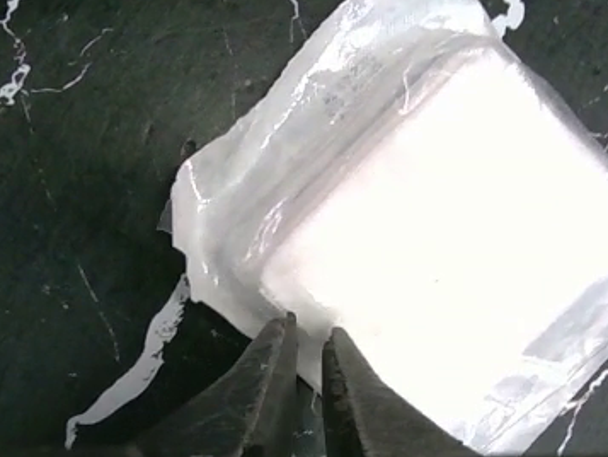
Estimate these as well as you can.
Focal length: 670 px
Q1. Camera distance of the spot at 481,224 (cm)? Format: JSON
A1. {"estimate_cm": 15.5}

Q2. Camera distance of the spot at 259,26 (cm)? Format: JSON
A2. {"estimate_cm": 15.8}

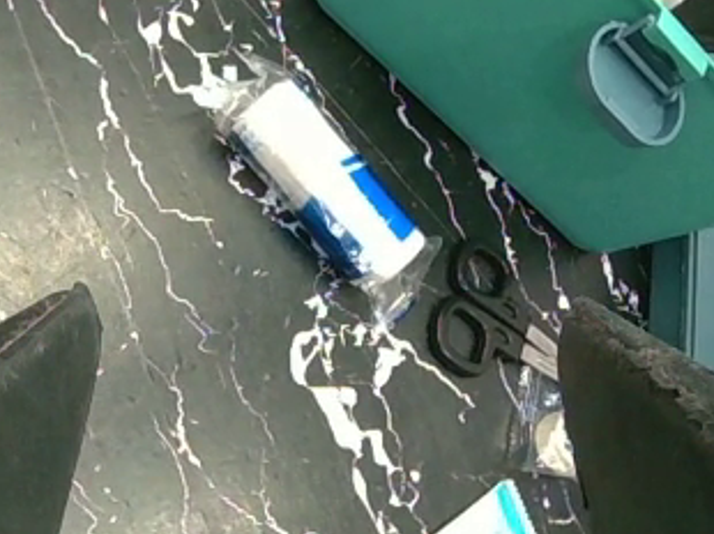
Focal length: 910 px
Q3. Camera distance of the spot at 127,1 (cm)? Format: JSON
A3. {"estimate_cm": 32.8}

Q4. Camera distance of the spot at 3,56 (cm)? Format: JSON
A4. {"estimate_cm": 29.6}

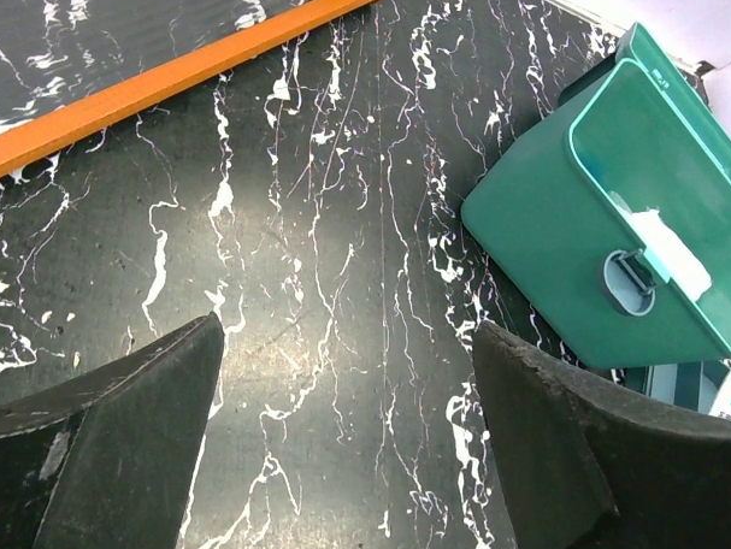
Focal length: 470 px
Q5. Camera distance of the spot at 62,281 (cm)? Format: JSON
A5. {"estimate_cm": 26.1}

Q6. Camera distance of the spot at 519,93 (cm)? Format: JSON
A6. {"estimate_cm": 51.3}

